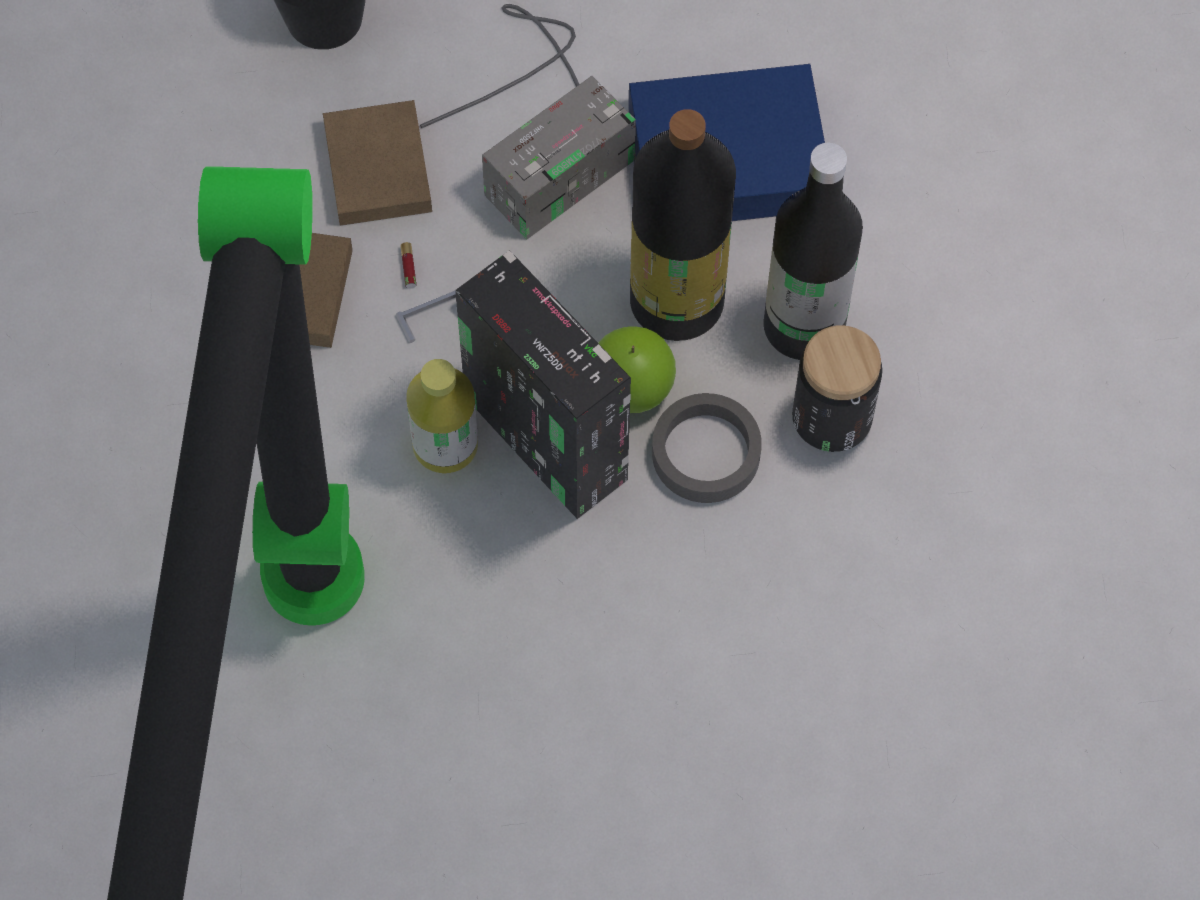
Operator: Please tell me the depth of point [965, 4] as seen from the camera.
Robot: 2.84 meters
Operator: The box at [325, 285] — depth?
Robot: 2.68 meters
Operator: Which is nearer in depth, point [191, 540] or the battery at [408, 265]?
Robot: point [191, 540]
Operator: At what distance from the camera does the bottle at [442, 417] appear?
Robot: 2.53 meters
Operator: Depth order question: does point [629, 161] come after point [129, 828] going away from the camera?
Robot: yes
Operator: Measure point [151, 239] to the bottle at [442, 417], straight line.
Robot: 0.38 meters
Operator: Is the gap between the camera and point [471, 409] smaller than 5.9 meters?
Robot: yes
